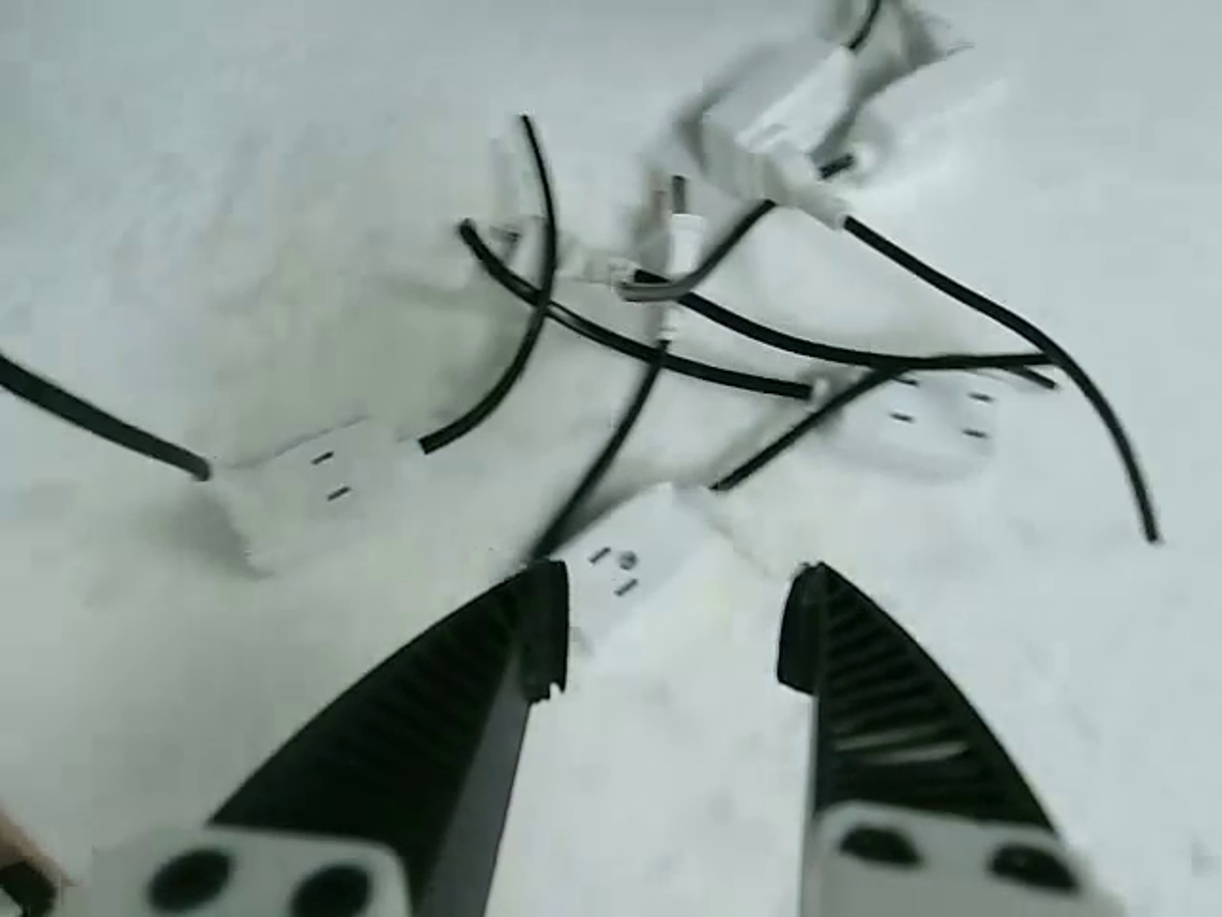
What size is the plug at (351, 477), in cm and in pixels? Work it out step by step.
Real span ≈ 5.9 cm
Edge pixels: (233, 526), (419, 450)
Span in the image = √((419 - 233)² + (526 - 450)²) = 201 px
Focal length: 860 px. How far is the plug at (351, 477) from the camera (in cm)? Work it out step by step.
Distance = focal length × real span / span in the image = 860 × 5.9 / 201 = 25.2 cm
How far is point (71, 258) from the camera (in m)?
0.278
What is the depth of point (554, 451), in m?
0.268
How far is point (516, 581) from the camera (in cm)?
12.8
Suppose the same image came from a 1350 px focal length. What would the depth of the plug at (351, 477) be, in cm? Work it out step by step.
Distance = focal length × real span / span in the image = 1350 × 5.9 / 201 = 39.6 cm
